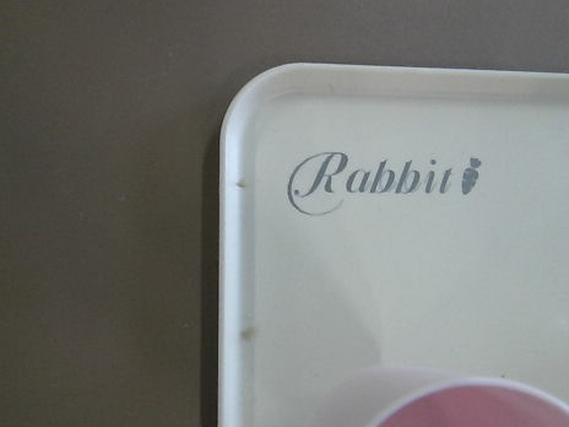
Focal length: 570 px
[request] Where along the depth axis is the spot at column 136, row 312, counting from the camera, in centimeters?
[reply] It's 23.0 cm away.
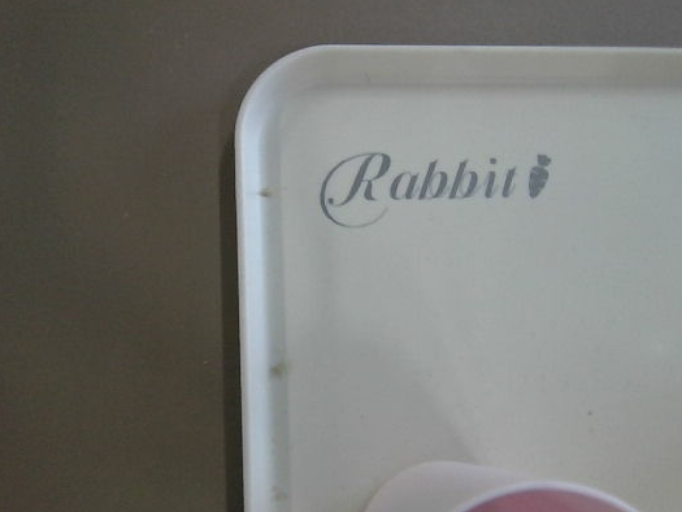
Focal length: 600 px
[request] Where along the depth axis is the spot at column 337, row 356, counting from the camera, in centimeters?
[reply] It's 21.0 cm away.
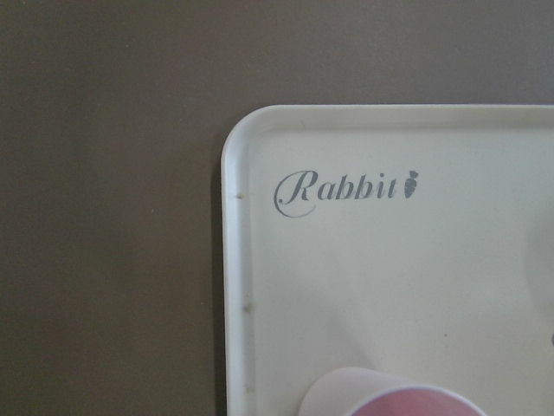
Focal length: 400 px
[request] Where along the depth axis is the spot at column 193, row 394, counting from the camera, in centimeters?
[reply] It's 21.0 cm away.
